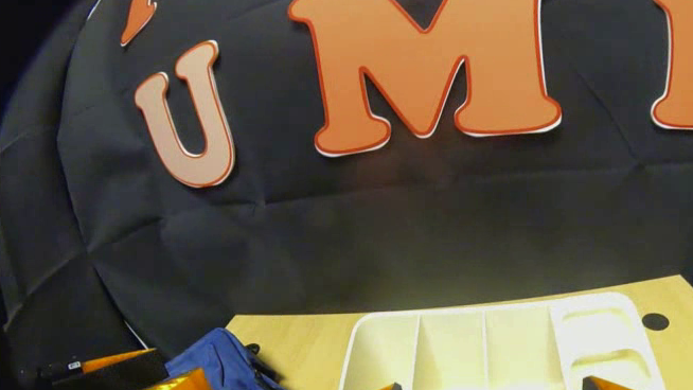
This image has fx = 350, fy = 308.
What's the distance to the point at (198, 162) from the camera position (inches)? Roughly 26.8 inches
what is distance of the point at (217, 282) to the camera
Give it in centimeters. Roughly 83.7 centimeters
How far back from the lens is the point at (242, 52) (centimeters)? Roughly 56.1 centimeters
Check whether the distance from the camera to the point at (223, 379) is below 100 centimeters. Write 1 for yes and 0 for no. 1
